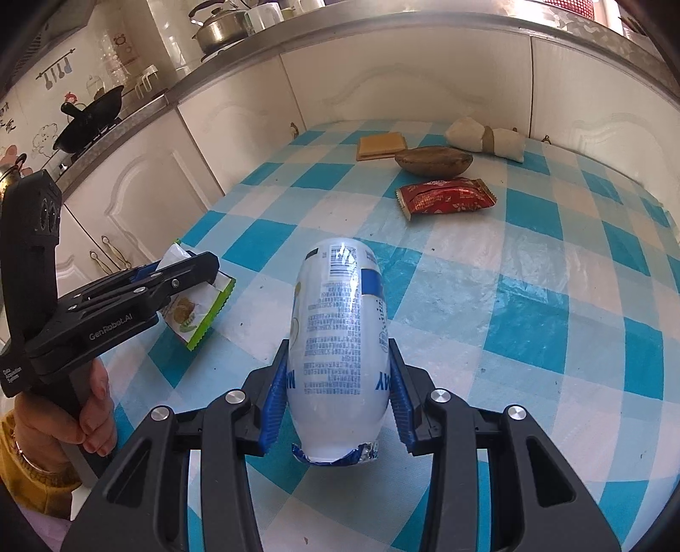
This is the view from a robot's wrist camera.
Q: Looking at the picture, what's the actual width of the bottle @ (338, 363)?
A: 3.7cm
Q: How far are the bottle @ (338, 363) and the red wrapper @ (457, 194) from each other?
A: 16.4cm
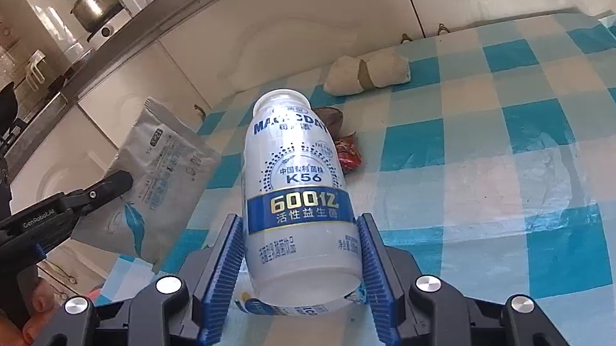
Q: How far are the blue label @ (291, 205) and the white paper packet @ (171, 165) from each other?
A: 21.0cm
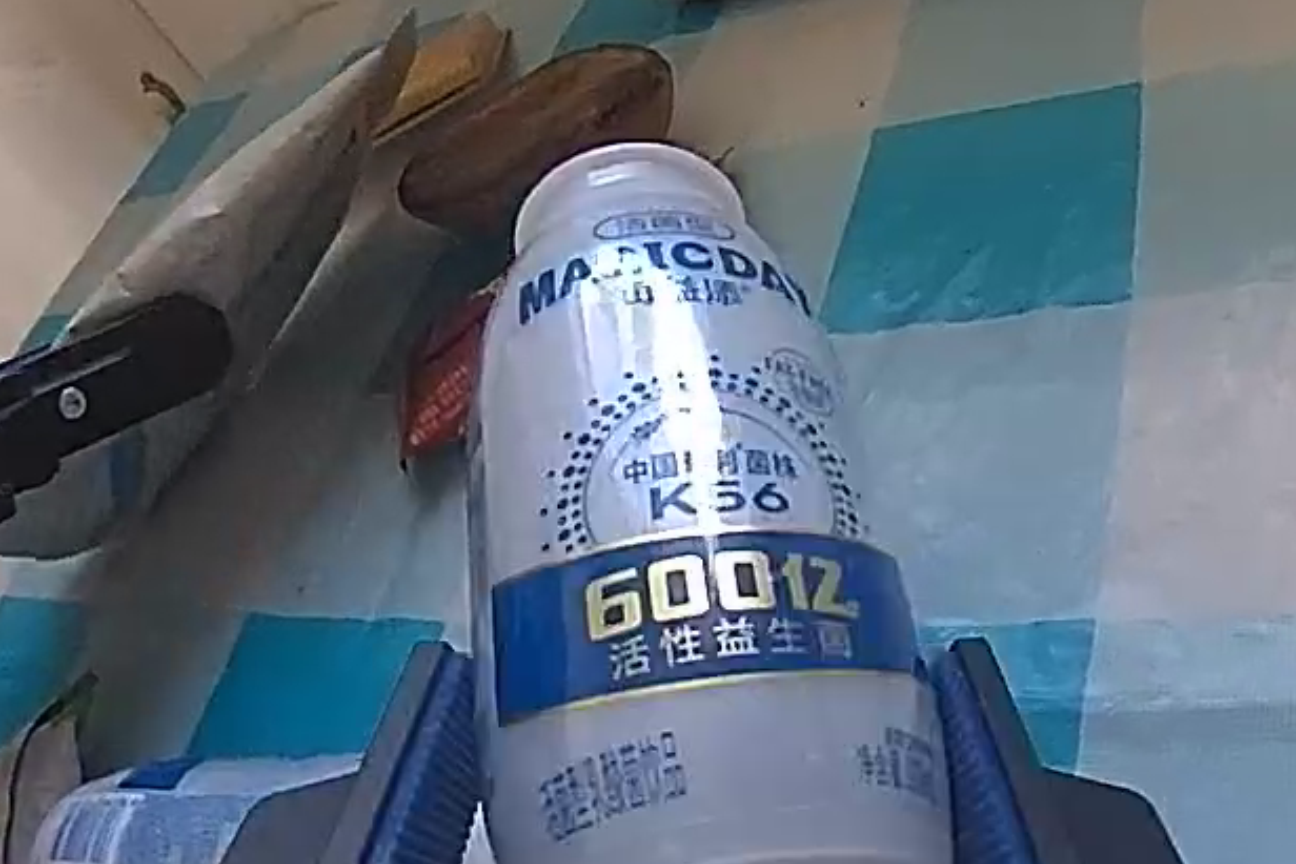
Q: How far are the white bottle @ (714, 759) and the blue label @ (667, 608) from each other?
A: 1.3cm
